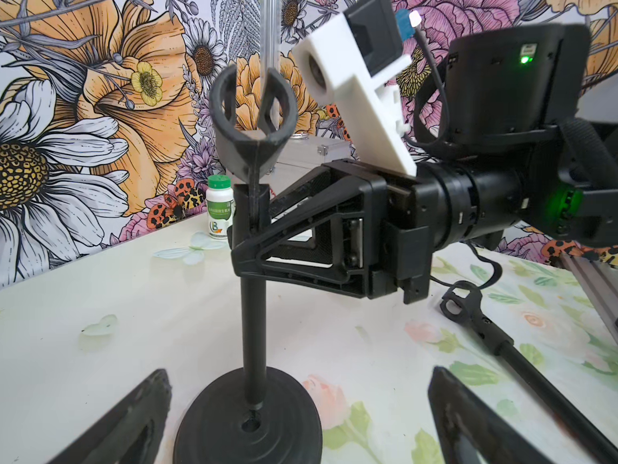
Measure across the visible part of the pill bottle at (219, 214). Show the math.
Real span ≈ 11.2 cm
Endpoints: (219, 174), (219, 239)
Span in pixels = 239 − 174 = 65 px
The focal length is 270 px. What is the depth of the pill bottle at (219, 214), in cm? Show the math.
Depth = focal length × real span / span in pixels = 270 × 11.2 / 65 = 46.5 cm
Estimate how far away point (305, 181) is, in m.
0.18
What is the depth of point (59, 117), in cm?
39.4
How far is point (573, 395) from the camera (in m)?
0.27
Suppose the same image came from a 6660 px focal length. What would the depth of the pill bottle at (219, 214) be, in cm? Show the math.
Depth = focal length × real span / span in pixels = 6660 × 11.2 / 65 = 1147.6 cm
